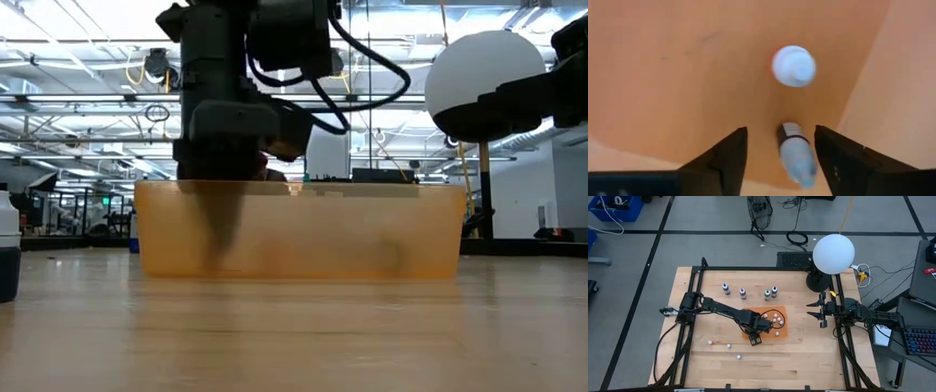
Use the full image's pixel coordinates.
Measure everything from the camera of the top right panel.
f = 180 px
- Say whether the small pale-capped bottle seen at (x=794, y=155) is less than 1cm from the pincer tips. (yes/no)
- no
